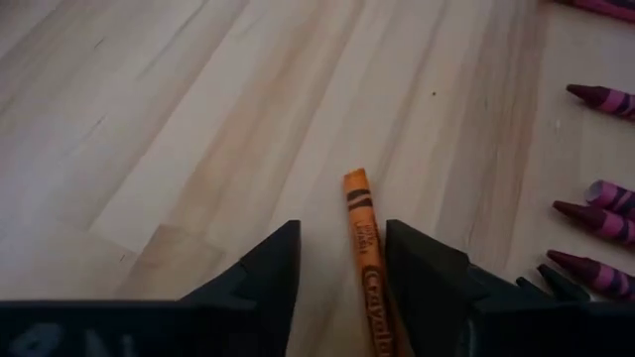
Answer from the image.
Q1. Compute the displacement from the fingertips to the orange crayon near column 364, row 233 in the end-effector frame. Use cm.
A1. Right: 0.4 centimetres, up: 0.4 centimetres and back: 0.5 centimetres.

